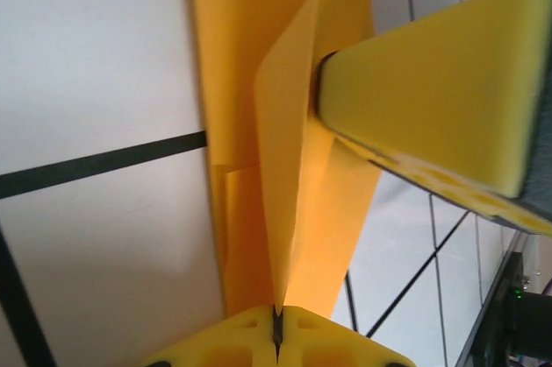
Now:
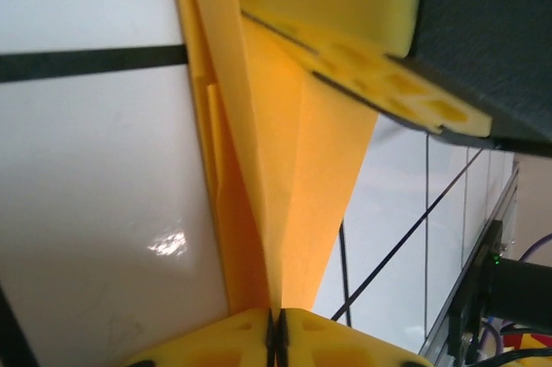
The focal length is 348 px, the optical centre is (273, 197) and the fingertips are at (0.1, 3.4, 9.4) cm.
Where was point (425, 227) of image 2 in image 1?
[436, 265]
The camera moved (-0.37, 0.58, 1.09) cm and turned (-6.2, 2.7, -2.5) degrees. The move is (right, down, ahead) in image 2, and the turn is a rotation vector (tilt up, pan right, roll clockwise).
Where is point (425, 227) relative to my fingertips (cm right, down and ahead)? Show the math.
Same point in image 1: (436, 265)
Lens distortion: small
With the camera's turn undone = (436, 265) rotated by (6.2, -2.7, 2.5) degrees = (412, 232)
Disparity in x = 412 - 425 = -13 px
Pixels from centre = 412 - 273 = 139 px
Depth = (focal length · move right - pixels from centre · move ahead) / disparity = (348 · (-0.37) - 139 · 1.09) / (-13) = (-128.76 - 151.51) / (-13) = -280.27 / (-13) = 21.6 cm
Right of the camera = (x - centre x) · depth / focal length = (425 - 273) · 21.6 / 348 = 9.4 cm
Down from the camera = (y - centre y) · depth / focal length = (227 - 197) · 21.6 / 348 = 1.9 cm
Offset = (right, down, depth) - fingertips = (9.4, 1.9, 21.6) - (0.1, 3.4, 9.4) = (9.3, -1.5, 12.2) cm
Between the fingers? no
